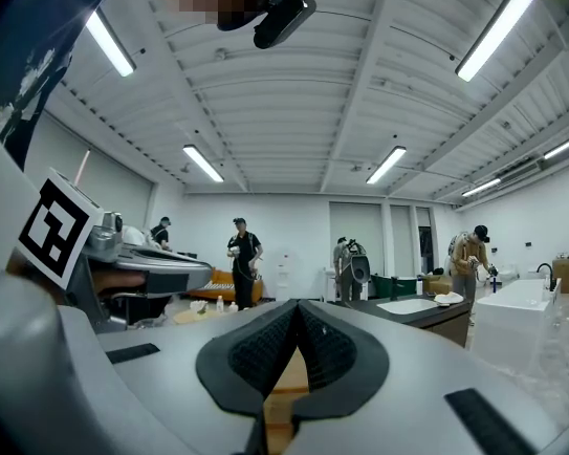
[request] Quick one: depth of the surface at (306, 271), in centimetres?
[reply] about 355.0 centimetres
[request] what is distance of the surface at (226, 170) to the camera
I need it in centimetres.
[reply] about 325.8 centimetres
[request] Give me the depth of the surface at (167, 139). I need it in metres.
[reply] about 2.200 metres
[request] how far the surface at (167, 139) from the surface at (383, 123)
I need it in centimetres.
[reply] about 337.5 centimetres
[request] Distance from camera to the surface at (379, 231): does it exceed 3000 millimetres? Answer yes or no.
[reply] yes
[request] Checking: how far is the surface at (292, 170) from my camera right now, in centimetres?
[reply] about 318.0 centimetres
